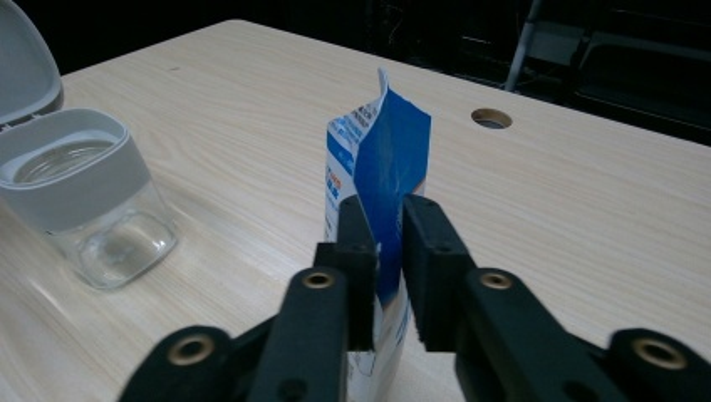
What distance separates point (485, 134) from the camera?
1.382ft

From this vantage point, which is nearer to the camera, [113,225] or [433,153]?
[113,225]

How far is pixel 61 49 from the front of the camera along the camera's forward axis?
1000 mm

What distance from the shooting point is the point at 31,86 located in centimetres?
24.4

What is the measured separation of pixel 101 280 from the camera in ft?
0.884

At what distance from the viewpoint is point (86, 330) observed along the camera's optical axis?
24.1 cm

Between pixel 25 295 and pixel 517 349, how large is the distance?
0.336 meters

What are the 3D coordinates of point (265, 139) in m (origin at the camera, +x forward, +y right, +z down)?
(0.406, -0.099, -0.068)

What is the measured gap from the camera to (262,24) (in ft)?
4.908

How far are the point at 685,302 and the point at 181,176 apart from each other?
0.434 m

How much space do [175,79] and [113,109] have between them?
96 mm

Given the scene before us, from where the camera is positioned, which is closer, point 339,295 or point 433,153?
point 339,295

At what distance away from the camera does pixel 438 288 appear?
0.254 feet

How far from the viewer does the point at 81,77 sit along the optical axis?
513 millimetres

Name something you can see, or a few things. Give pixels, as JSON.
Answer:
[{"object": "upright blue-and-white printed pouch", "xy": [378, 178]}]

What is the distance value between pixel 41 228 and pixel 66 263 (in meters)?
0.080

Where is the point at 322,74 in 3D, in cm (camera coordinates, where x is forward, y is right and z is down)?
(53.1, -4.7, -18.4)

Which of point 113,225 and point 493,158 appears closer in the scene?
point 113,225
